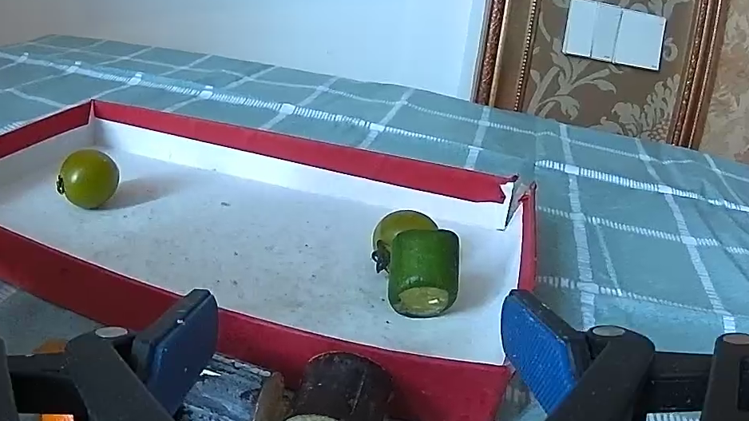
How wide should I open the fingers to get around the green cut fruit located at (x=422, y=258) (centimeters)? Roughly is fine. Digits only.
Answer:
3
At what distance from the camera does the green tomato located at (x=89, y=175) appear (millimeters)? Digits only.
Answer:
311
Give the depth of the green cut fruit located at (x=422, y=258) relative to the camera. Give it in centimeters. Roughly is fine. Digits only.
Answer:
26
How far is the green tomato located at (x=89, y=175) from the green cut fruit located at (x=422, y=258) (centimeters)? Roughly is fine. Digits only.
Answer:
19
